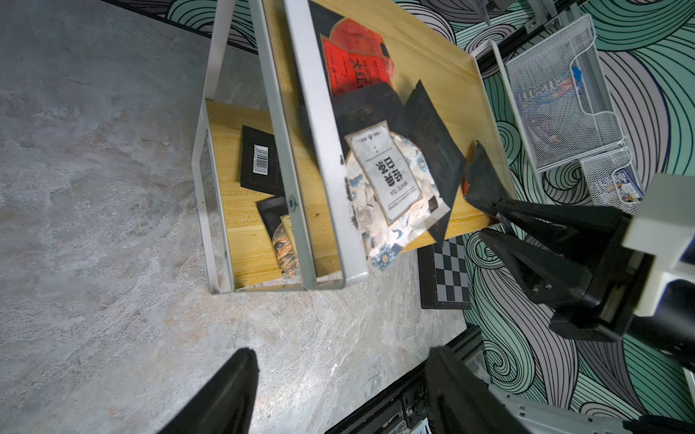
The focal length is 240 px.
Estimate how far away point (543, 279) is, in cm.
22.5
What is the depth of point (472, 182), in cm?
22.8
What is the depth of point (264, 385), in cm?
38.8
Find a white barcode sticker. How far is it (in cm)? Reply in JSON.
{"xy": [259, 149], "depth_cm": 29.0}
